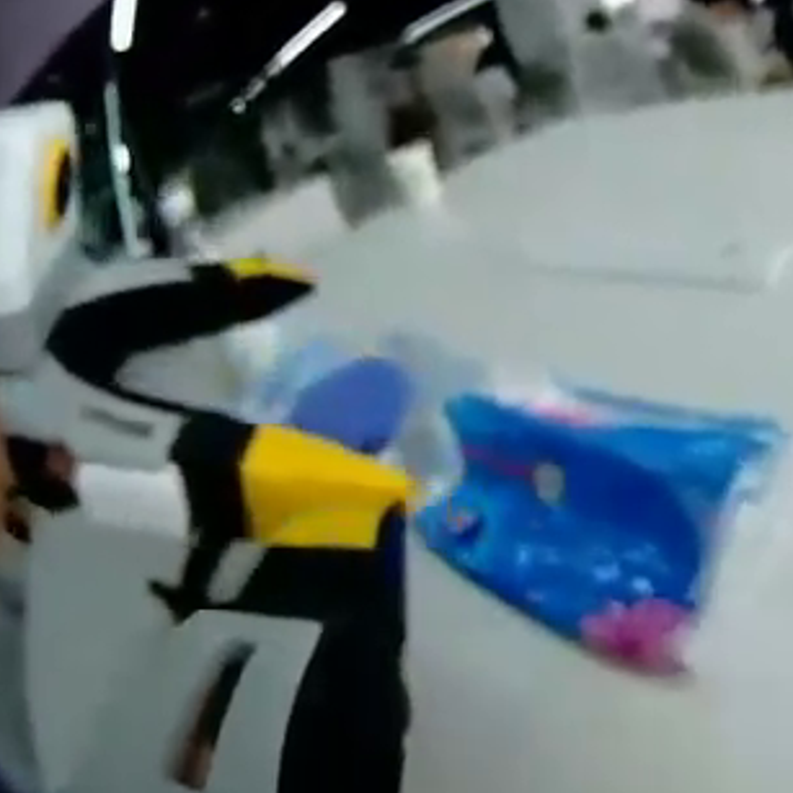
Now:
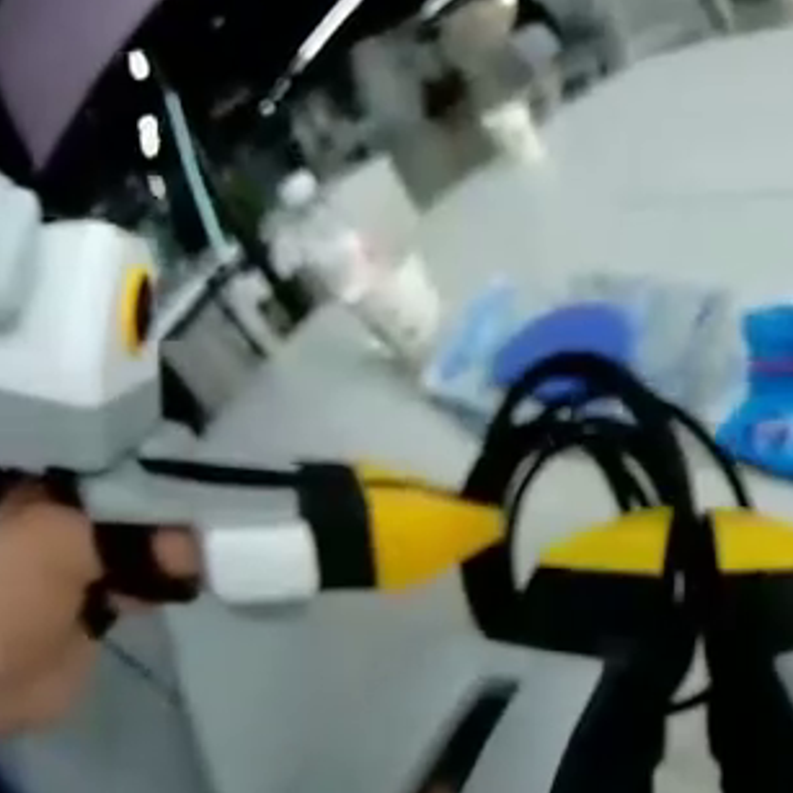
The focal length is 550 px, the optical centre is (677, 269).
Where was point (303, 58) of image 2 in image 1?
[280, 62]
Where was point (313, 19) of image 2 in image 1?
[295, 25]
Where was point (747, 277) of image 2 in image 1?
[533, 358]
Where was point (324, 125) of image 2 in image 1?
[291, 133]
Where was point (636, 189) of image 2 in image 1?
[489, 251]
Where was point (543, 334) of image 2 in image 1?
[337, 383]
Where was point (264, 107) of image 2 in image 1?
[236, 104]
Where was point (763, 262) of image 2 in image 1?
[550, 344]
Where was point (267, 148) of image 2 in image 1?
[234, 146]
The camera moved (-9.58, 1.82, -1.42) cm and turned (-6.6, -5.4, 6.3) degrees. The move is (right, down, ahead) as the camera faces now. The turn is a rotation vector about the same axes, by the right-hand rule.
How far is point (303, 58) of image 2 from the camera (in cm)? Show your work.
Match in image 1: (280, 62)
Lens distortion: too large to triangulate
Depth by eye ≈ 387.2 cm
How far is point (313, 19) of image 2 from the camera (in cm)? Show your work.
Match in image 1: (295, 25)
Lens distortion: too large to triangulate
Depth by eye ≈ 380.8 cm
